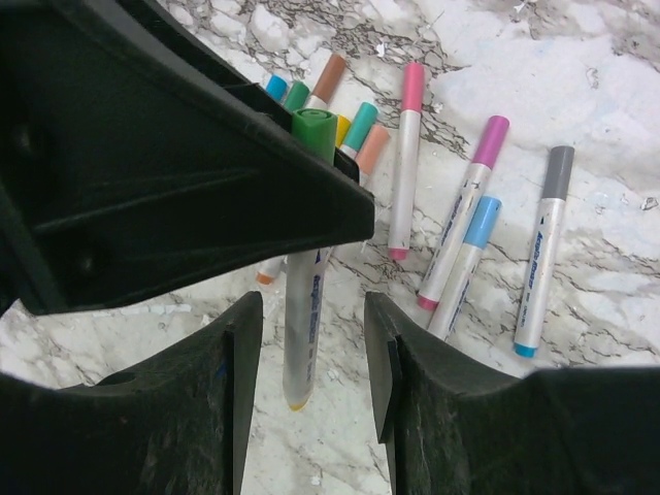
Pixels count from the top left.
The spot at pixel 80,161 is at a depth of 8.7 cm.
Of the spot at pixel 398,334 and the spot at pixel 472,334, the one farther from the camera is the spot at pixel 472,334.
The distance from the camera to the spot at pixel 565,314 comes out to 23.4 cm.
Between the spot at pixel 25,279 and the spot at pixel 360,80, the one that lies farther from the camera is the spot at pixel 360,80.
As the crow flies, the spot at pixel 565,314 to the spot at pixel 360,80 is 19.3 cm.
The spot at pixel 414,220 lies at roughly 25.8 cm from the camera.
